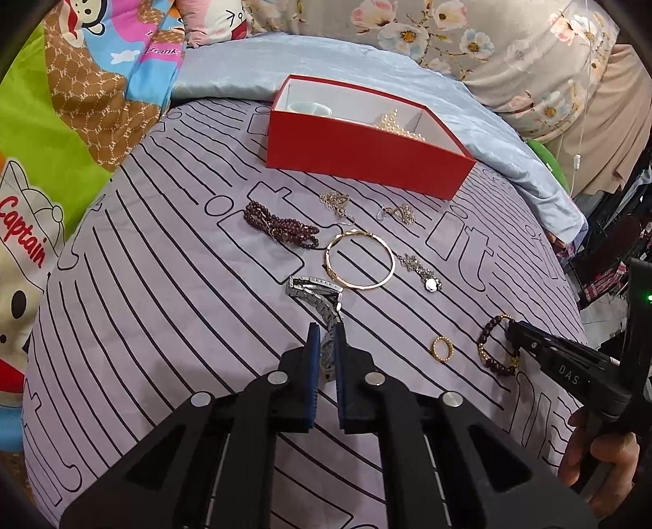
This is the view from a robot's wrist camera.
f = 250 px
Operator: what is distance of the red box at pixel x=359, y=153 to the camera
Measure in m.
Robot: 0.231 m
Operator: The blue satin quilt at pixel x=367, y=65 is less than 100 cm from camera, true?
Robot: Yep
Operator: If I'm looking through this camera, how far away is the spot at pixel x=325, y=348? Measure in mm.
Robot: 154 mm
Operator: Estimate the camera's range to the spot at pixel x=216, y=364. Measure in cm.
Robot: 13.3 cm
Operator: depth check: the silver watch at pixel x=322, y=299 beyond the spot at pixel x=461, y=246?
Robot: Nope
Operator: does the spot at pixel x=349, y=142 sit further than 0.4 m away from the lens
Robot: Nope
